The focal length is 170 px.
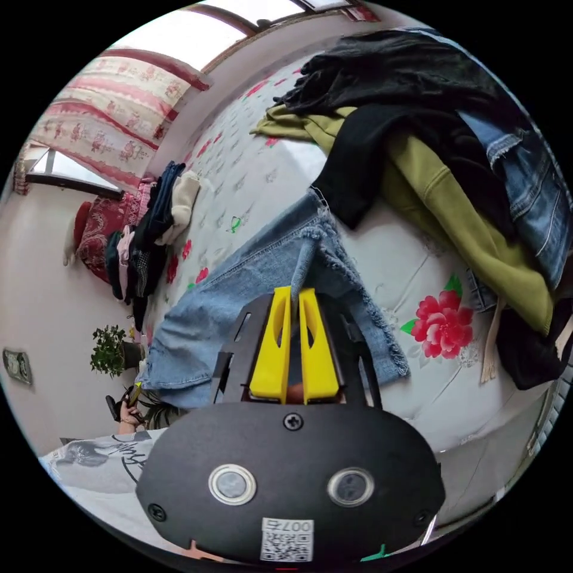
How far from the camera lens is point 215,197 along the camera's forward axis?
0.452 meters

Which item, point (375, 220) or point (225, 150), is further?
point (225, 150)

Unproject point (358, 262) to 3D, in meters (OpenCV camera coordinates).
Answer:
(0.093, -0.038, 0.207)

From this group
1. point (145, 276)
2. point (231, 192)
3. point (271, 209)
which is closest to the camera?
point (271, 209)

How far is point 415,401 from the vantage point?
0.472 ft

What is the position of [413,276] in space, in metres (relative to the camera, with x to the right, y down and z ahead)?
(0.151, -0.019, 0.169)

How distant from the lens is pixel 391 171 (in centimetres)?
14.5

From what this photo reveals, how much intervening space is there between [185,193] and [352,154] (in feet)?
2.065

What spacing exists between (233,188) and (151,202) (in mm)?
409

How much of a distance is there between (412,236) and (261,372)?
0.732 feet

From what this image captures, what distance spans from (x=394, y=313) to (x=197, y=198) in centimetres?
73.4

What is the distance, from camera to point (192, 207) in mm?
562

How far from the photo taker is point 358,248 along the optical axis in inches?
8.19

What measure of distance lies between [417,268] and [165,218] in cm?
71.0

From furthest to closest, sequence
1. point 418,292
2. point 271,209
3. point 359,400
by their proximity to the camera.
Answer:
1. point 271,209
2. point 418,292
3. point 359,400

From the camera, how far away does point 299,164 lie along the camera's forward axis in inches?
10.86

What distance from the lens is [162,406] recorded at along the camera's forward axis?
3.508 feet

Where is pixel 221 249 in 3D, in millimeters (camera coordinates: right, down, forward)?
(-161, -103, 382)

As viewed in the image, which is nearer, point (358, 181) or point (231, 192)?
point (358, 181)

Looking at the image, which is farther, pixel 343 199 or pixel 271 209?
pixel 271 209

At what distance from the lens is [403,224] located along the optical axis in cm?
17.6

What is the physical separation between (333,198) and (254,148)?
0.360 m

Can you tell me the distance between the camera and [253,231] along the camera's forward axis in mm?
319
